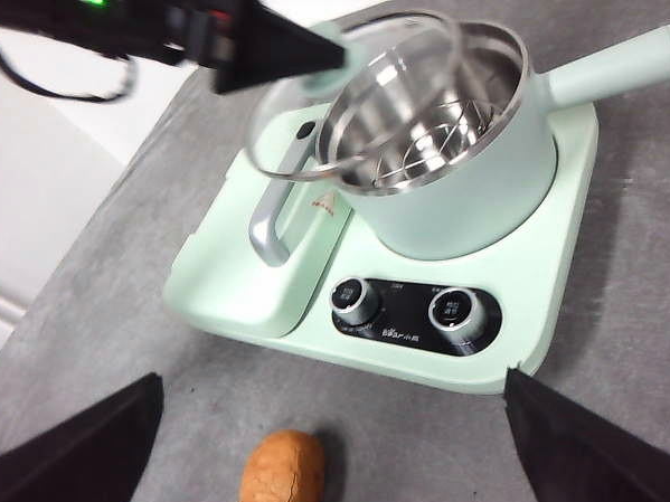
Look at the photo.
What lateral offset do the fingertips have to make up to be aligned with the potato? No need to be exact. Roughly 36 mm to the left.
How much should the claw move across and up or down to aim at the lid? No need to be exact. Jog 50 mm to the right and 79 mm up.
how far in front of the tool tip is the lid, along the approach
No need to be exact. Approximately 290 mm.
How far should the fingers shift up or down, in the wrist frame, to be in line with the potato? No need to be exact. 197 mm down in the wrist view.
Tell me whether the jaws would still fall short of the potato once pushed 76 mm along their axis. Yes.
